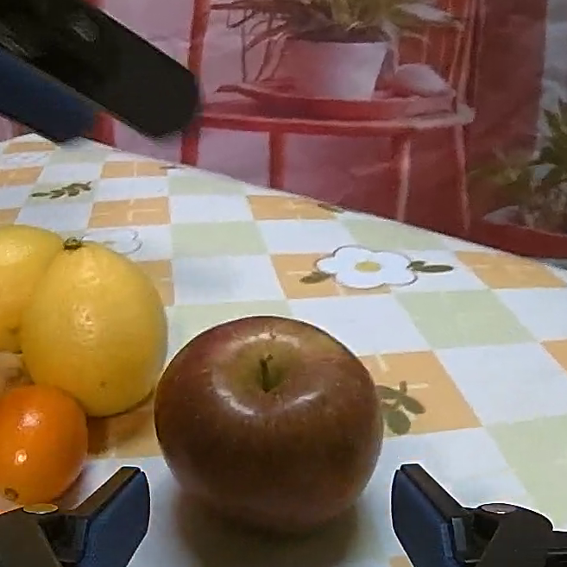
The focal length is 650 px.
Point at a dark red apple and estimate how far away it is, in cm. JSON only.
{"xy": [268, 415], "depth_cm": 16.1}
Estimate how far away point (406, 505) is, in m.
0.121
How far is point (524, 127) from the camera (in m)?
0.893
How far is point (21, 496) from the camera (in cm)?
18.3
